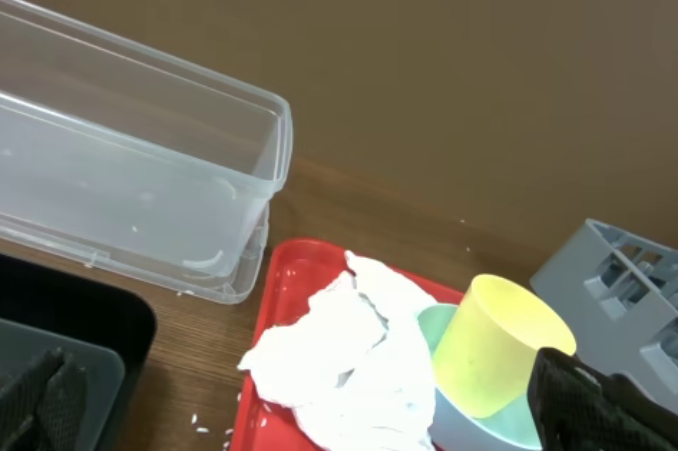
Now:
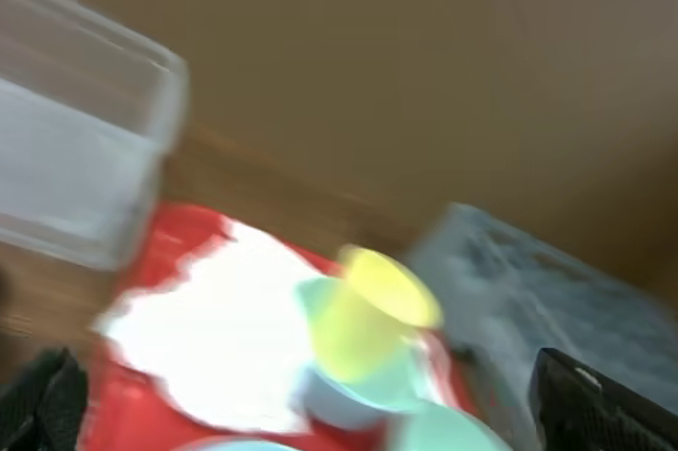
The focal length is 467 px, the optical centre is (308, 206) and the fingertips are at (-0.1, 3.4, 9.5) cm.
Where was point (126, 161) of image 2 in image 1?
[246, 202]
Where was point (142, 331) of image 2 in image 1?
[272, 363]
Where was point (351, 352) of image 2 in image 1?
[481, 385]
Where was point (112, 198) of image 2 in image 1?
[235, 236]
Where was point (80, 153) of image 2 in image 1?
[206, 198]
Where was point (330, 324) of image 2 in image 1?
[453, 354]
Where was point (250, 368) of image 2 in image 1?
[375, 400]
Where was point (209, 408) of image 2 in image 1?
[337, 440]
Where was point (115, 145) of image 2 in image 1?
[235, 188]
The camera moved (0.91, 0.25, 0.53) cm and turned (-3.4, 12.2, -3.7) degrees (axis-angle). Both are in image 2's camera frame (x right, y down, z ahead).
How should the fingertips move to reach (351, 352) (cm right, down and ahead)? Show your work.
Match in image 1: (481, 385)
Lens distortion: small, but the point shifts too little to triangulate reliably
Estimated depth ≈ 33.3 cm
Right of the camera = (x − centre x) × depth ÷ focal length = (351 − 308) × 33.3 ÷ 467 = 3.1 cm
Down from the camera = (y − centre y) × depth ÷ focal length = (352 − 206) × 33.3 ÷ 467 = 10.4 cm
From the fingertips = (right, down, depth) − fingertips = (3.1, 10.4, 33.3) − (-0.1, 3.4, 9.5) = (3.2, 7.0, 23.8) cm
If I closed now, would that point be between the fingertips? no
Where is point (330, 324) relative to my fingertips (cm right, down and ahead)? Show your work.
Match in image 1: (453, 354)
Lens distortion: small, but the point shifts too little to triangulate reliably
Estimated depth ≈ 34.0 cm
Right of the camera = (x − centre x) × depth ÷ focal length = (330 − 308) × 34.0 ÷ 467 = 1.6 cm
Down from the camera = (y − centre y) × depth ÷ focal length = (324 − 206) × 34.0 ÷ 467 = 8.6 cm
From the fingertips = (right, down, depth) − fingertips = (1.6, 8.6, 34.0) − (-0.1, 3.4, 9.5) = (1.7, 5.2, 24.5) cm
If I closed now, would that point be between the fingertips? no
